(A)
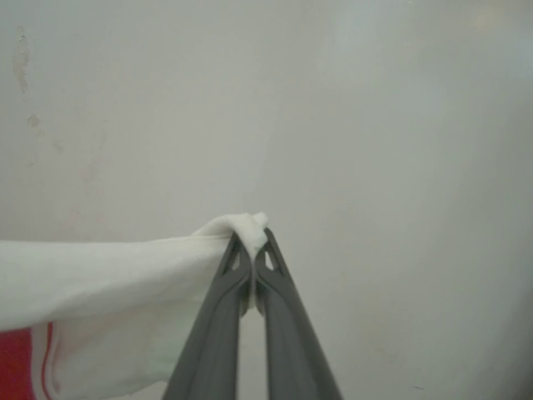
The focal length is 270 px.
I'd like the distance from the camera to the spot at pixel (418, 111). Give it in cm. 43.0 centimetres
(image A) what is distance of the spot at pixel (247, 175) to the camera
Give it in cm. 42.1 centimetres
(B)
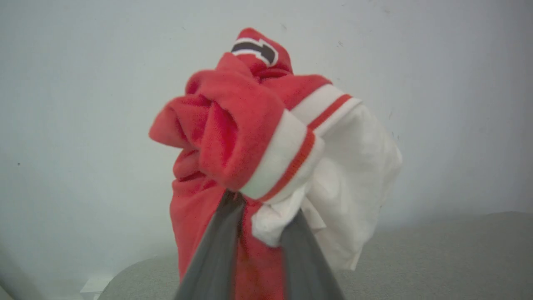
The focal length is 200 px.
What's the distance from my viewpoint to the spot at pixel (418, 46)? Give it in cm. 44.9 centimetres
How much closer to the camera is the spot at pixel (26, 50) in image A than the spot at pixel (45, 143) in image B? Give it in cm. 8.0 centimetres
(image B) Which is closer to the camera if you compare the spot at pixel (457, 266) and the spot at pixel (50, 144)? the spot at pixel (457, 266)
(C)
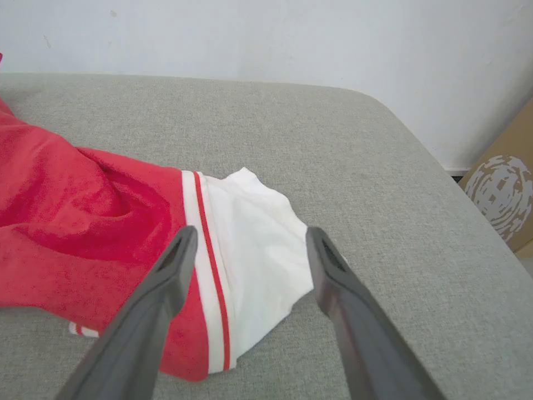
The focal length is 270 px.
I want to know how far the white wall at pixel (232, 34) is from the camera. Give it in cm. 51.5 centimetres
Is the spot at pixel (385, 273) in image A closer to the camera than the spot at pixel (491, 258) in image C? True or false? false
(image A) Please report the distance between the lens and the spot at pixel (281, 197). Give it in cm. 42.8 centimetres
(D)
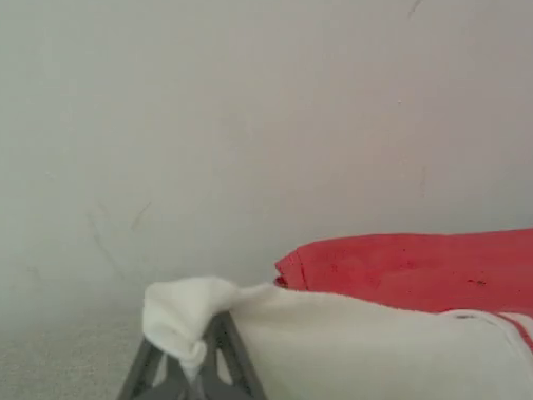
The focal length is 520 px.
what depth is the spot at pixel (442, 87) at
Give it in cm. 40.4 centimetres
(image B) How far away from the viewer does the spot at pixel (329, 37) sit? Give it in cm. 42.9 centimetres
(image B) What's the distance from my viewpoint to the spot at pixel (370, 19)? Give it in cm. 42.1 centimetres
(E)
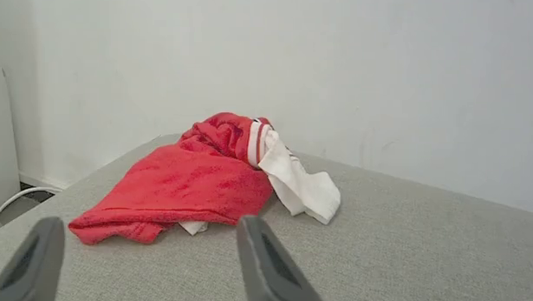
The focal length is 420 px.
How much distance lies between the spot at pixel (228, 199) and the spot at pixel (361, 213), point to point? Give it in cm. 14.7 centimetres
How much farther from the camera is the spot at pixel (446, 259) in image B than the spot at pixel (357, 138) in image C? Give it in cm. 6.8 centimetres
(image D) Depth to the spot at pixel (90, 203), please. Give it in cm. 39.2 centimetres
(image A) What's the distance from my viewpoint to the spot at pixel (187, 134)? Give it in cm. 41.1 centimetres
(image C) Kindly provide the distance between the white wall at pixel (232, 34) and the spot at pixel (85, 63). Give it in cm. 28.1 centimetres
